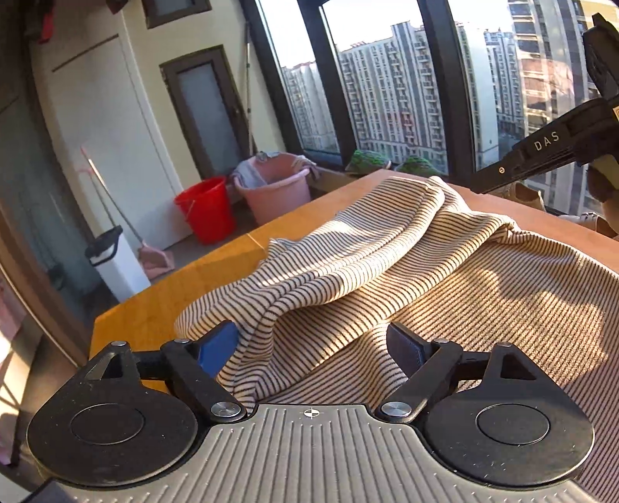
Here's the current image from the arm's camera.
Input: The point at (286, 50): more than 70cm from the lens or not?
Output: yes
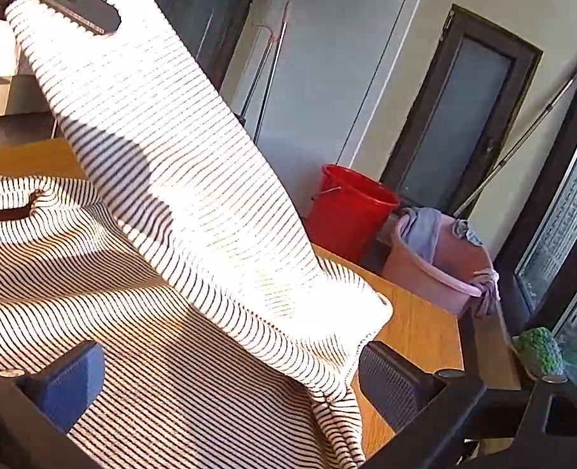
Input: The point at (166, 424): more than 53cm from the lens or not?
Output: no
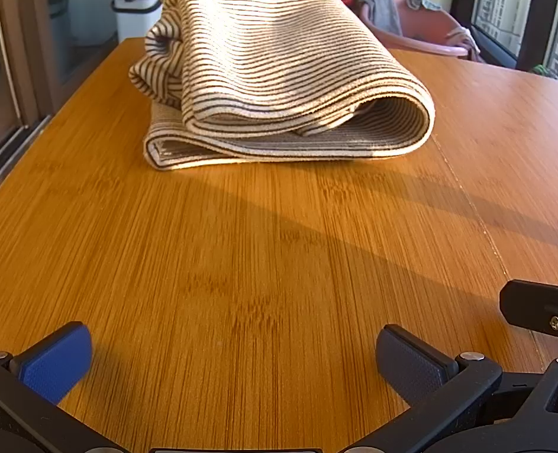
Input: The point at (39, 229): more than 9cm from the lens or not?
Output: yes
